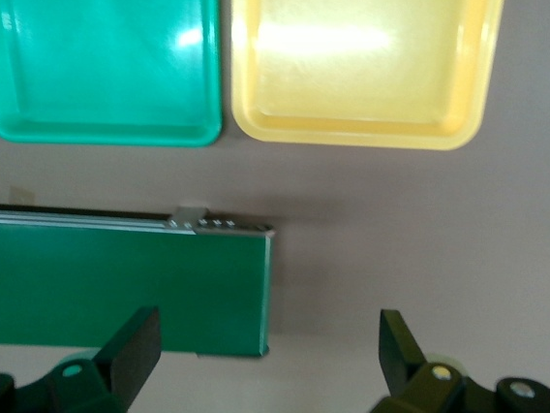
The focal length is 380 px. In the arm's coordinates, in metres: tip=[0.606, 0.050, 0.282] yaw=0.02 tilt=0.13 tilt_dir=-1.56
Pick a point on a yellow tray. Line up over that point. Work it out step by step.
Yellow tray: at (365, 45)
Where the gripper would land: (286, 174)
Error right in the picture: about 0.089 m
Error up in the picture: about 0.142 m
Picture right, in the arm's axes = (cos(yaw), sin(yaw)) = (cos(0.02), sin(0.02)) = (1.000, 0.020)
Picture up, in the arm's axes = (-sin(yaw), cos(yaw)) = (-0.020, 1.000)
Move = error right * picture right + error up * picture up = 0.089 * (1.000, 0.020) + 0.142 * (-0.020, 1.000) = (0.086, 0.144) m
New position = tip + move = (0.606, 0.050) + (0.086, 0.144) = (0.692, 0.194) m
Length of the move = sqrt(0.086^2 + 0.144^2) = 0.168 m
Lined up before moving (within 0.02 m)? 0.168 >= 0.02, so no
